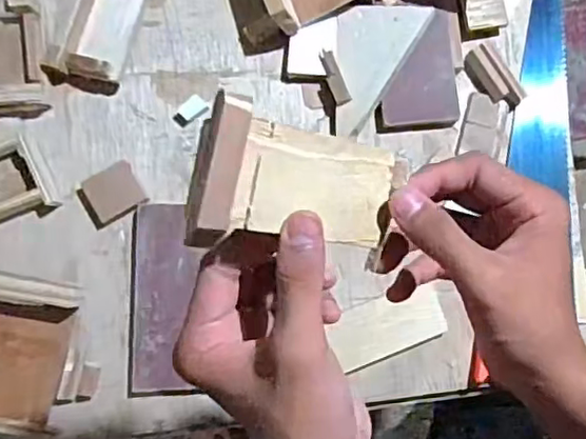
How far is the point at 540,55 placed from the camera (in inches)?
28.92

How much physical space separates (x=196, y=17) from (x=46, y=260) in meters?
0.316

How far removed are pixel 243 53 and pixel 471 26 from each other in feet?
0.867

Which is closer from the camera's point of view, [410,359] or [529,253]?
[529,253]

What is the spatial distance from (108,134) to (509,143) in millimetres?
451

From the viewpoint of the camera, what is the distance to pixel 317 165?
296 mm

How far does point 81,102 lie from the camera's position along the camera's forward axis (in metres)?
0.733

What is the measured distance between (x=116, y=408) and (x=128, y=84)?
0.345 m

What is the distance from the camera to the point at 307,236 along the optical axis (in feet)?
0.949

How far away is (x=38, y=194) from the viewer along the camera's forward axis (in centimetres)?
70.4

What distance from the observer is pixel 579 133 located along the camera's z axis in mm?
1352

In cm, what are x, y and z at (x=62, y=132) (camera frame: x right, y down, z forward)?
(-23.6, -9.4, 72.8)

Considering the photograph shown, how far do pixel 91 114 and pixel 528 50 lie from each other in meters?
0.510

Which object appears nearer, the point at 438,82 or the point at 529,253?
the point at 529,253

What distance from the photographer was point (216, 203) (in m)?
0.266

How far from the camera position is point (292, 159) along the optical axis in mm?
292

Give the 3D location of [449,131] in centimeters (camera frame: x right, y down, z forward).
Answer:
(18.8, -10.6, 72.7)

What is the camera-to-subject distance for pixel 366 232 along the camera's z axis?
1.014 ft

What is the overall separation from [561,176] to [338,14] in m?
0.322

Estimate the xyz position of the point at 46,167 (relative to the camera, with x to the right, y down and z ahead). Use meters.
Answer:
(-0.247, -0.055, 0.718)
